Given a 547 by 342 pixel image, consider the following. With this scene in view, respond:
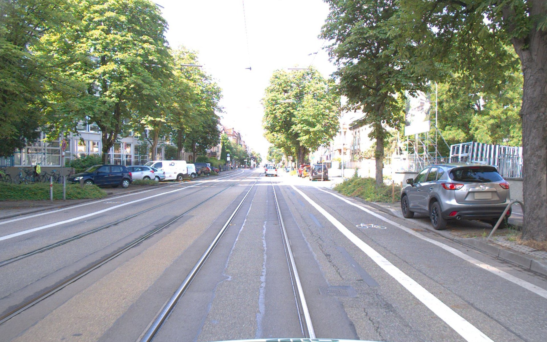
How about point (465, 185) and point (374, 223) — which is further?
point (374, 223)

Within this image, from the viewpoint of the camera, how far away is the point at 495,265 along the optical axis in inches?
315

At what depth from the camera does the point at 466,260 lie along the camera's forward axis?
27.3ft

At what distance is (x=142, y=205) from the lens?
1859cm

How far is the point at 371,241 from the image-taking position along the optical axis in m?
10.1

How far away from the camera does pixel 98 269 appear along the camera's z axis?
7.17m

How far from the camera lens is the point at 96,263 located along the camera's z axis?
7.57 metres

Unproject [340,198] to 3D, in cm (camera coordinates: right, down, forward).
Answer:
(327, 150, 2416)

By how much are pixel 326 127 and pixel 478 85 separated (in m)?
54.8

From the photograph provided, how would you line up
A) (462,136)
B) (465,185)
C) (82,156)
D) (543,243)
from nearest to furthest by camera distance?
1. (543,243)
2. (465,185)
3. (462,136)
4. (82,156)

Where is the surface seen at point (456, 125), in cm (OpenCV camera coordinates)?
(1673, -383, 4313)

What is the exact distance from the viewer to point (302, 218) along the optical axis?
14.2m

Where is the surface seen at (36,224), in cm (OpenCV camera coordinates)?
(-689, 154, 1311)

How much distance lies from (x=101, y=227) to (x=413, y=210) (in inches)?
353

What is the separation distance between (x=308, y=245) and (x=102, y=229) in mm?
5644

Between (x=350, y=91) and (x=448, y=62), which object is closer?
(x=448, y=62)

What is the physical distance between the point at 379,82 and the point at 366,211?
8.82m

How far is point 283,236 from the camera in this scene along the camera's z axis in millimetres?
10575

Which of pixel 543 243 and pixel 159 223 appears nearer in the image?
pixel 543 243

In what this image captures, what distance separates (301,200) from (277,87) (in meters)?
50.7

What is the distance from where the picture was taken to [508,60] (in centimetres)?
961

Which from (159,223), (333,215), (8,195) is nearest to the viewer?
(159,223)

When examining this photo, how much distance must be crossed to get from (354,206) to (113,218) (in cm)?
959
